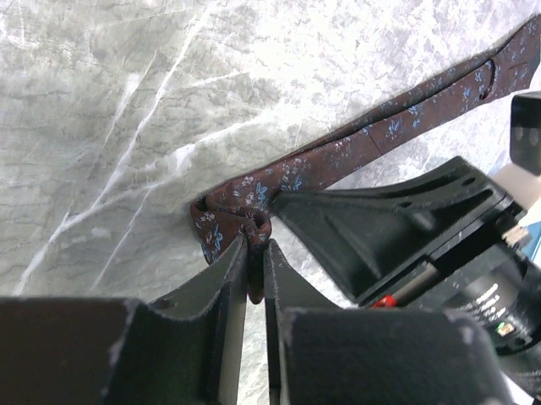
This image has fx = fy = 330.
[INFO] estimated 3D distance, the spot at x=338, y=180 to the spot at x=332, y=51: 9.7 centimeters.
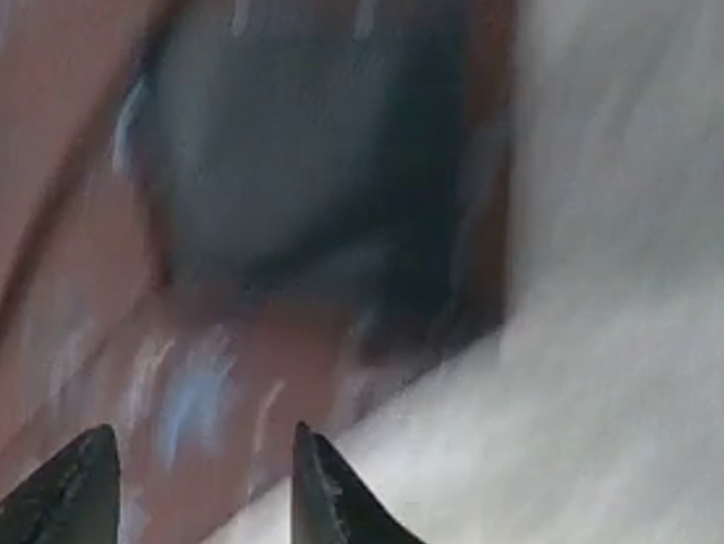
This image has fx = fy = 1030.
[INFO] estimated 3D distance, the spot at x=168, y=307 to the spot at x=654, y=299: 7.7 centimeters.
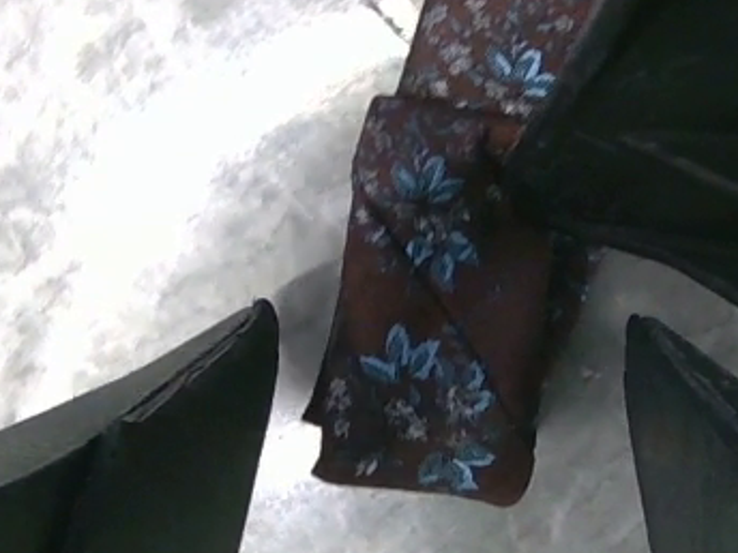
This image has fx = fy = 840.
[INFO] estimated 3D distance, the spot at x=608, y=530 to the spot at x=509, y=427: 4.3 centimeters.
